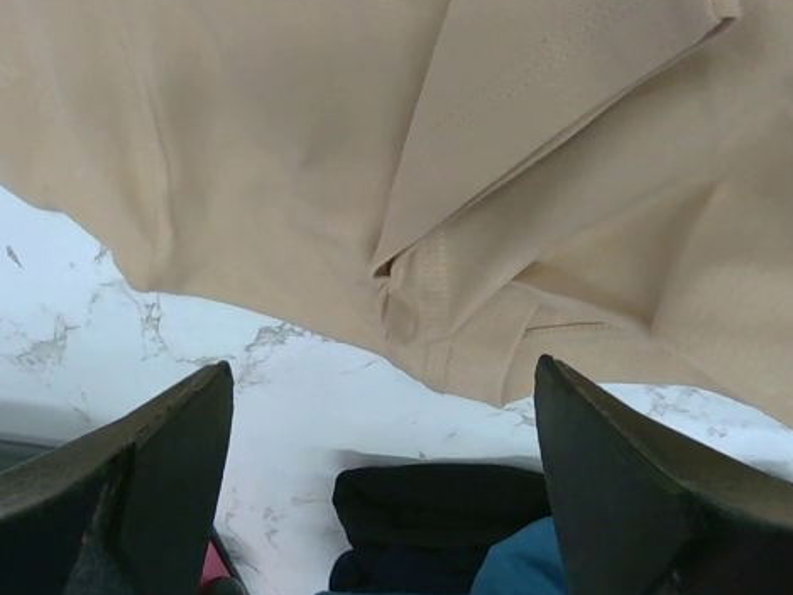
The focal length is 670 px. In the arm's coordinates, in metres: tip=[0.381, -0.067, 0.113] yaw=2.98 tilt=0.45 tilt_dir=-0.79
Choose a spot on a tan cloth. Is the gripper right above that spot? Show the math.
Tan cloth: at (464, 129)
Where the gripper would land: (483, 199)
Offset right in the picture ≈ -0.006 m
Offset up in the picture ≈ 0.026 m
Picture right, in the arm's axes = (cos(yaw), sin(yaw)) = (cos(2.98), sin(2.98)) = (-0.987, 0.161)
Picture up, in the arm's axes = (-sin(yaw), cos(yaw)) = (-0.161, -0.987)
Move = offset right · picture right + offset up · picture up = -0.006 · (-0.987, 0.161) + 0.026 · (-0.161, -0.987) = (0.002, -0.027) m
Goal = tip + move = (0.381, -0.067) + (0.002, -0.027) = (0.383, -0.094) m
Length of the move = √(0.002² + (-0.027)²) = 0.027 m
Lined up (within 0.02 m)? 0.027 ≥ 0.02, so no
